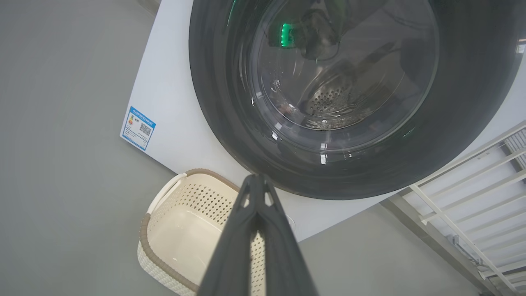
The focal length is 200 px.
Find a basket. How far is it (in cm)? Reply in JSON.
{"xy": [190, 206], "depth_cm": 52.8}
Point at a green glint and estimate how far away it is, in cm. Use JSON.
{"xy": [285, 29], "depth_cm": 34.5}
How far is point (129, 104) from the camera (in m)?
0.477
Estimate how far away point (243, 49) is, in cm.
36.0
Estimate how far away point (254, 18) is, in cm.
33.4
